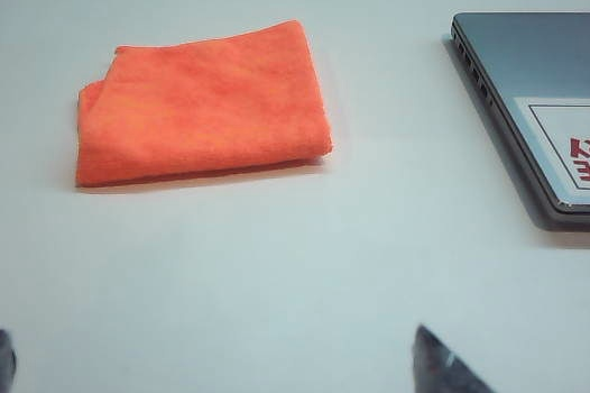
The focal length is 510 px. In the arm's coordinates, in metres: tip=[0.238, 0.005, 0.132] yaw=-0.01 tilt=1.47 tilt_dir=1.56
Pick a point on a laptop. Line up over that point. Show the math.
Laptop: at (543, 113)
Going straight down, the gripper lands: below the picture
Error right in the picture ≈ 0.178 m
Error up in the picture ≈ 0.217 m
Picture right, in the arm's axes = (cos(yaw), sin(yaw)) = (cos(-0.01), sin(-0.01)) = (1.000, -0.010)
Picture up, in the arm's axes = (-sin(yaw), cos(yaw)) = (0.010, 1.000)
Move = error right × picture right + error up × picture up = 0.178 × (1.000, -0.010) + 0.217 × (0.010, 1.000) = (0.180, 0.215) m
Target = tip + move = (0.238, 0.005) + (0.180, 0.215) = (0.418, 0.220) m
Distance to move = √(0.180² + 0.215²) = 0.280 m
Lined up already (within 0.02 m)? 0.280 ≥ 0.02, so no
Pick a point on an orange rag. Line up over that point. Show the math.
Orange rag: at (203, 103)
Going straight down, the gripper lands: below the picture
Error right in the picture ≈ -0.036 m
Error up in the picture ≈ 0.248 m
Picture right, in the arm's axes = (cos(yaw), sin(yaw)) = (cos(-0.01), sin(-0.01)) = (1.000, -0.010)
Picture up, in the arm's axes = (-sin(yaw), cos(yaw)) = (0.010, 1.000)
Move = error right × picture right + error up × picture up = -0.036 × (1.000, -0.010) + 0.248 × (0.010, 1.000) = (-0.034, 0.248) m
Target = tip + move = (0.238, 0.005) + (-0.034, 0.248) = (0.204, 0.253) m
Distance to move = √((-0.034)² + 0.248²) = 0.250 m
Lined up already (within 0.02 m)? 0.250 ≥ 0.02, so no
